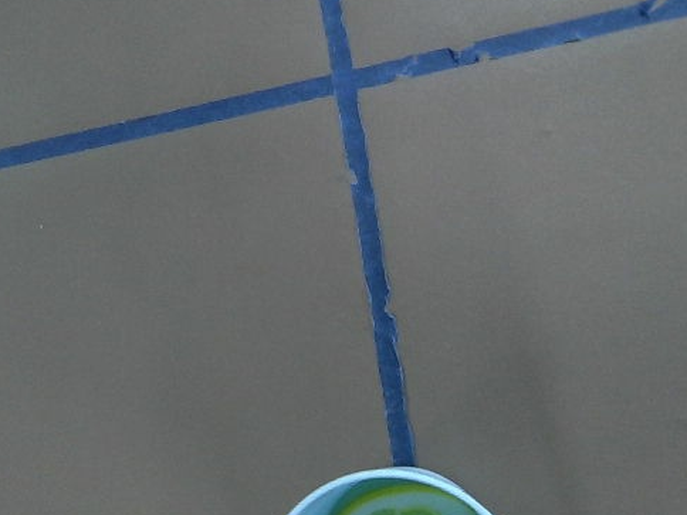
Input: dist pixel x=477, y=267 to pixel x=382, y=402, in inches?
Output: Approximately 2.7 in
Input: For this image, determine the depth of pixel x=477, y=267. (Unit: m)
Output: Approximately 0.271 m
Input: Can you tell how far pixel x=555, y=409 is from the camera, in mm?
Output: Approximately 257 mm
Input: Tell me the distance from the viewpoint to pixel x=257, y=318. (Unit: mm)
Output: Approximately 282 mm
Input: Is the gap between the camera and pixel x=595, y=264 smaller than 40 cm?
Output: Yes
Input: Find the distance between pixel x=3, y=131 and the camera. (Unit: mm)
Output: Approximately 318 mm
